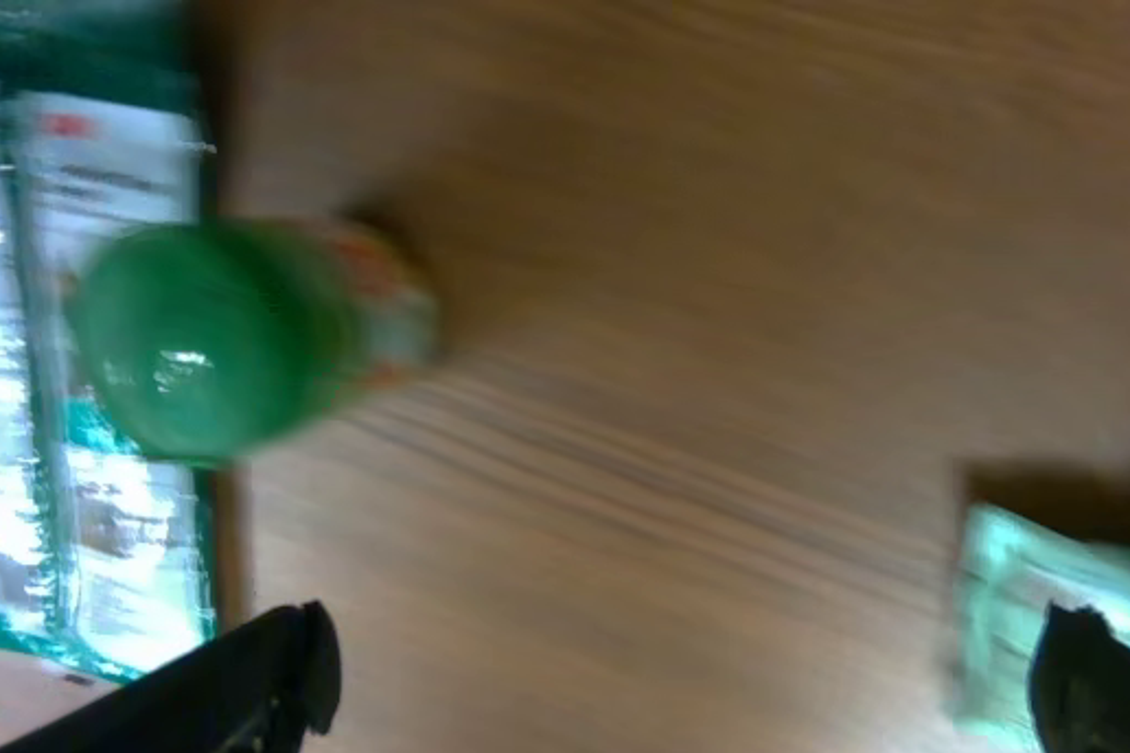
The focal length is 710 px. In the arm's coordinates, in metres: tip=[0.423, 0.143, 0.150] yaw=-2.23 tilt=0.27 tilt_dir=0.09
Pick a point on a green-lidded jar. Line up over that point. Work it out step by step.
Green-lidded jar: at (246, 320)
Spot straight below the gripper: (752, 389)
Error right in the image ≈ -0.124 m
Error up in the image ≈ 0.031 m
Image right, in the arm's axes = (cos(yaw), sin(yaw)) = (cos(-2.23), sin(-2.23)) = (-0.612, -0.790)
Image up, in the arm's axes = (-sin(yaw), cos(yaw)) = (0.790, -0.612)
Move = error right * image right + error up * image up = -0.124 * (-0.612, -0.790) + 0.031 * (0.790, -0.612) = (0.100, 0.079) m
Target = tip + move = (0.423, 0.143) + (0.100, 0.079) = (0.523, 0.222) m
Length of the move = sqrt(0.100^2 + 0.079^2) = 0.127 m
Lined up already (within 0.02 m)? 0.127 >= 0.02, so no
